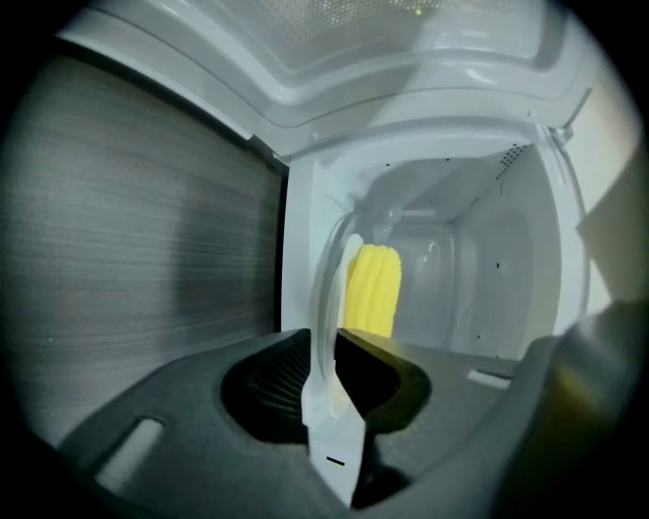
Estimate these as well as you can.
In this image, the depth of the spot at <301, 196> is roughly 11.8 cm.
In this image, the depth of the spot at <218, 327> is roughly 9.1 cm.
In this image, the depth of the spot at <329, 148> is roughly 10.7 cm.
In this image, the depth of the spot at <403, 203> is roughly 23.8 cm.
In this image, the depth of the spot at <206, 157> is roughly 7.7 cm.
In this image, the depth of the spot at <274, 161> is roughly 12.3 cm.
